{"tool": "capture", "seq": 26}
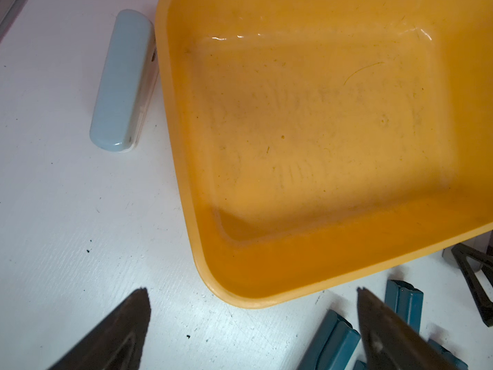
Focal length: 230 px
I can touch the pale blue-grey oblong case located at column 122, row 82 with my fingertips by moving 0.098 m left, 0.064 m up and 0.129 m forward.
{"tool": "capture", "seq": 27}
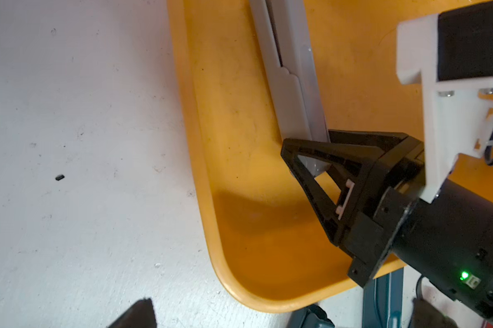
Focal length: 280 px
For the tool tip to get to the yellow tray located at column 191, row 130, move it 0.045 m left, 0.036 m up and 0.071 m forward.
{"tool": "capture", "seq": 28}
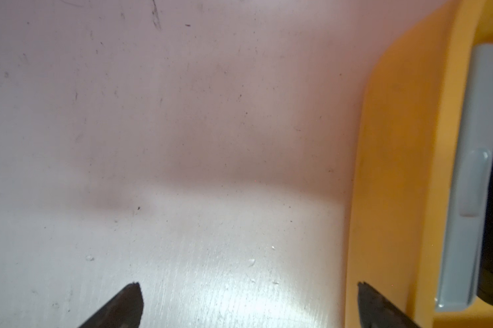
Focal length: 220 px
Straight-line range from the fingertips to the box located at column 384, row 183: 0.079 m.
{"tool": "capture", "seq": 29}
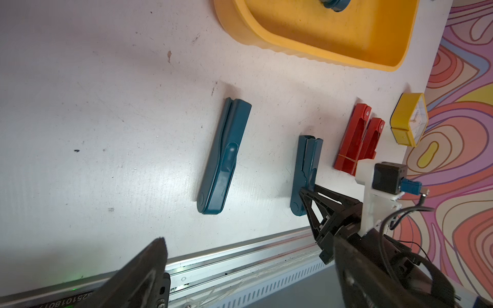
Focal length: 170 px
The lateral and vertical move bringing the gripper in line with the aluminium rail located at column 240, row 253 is 0.011 m left and 0.195 m down.
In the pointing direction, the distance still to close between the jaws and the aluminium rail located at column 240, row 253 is 0.129 m.
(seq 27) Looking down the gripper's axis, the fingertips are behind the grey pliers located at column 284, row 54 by 0.156 m.
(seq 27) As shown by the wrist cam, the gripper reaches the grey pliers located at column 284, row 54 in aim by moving up.
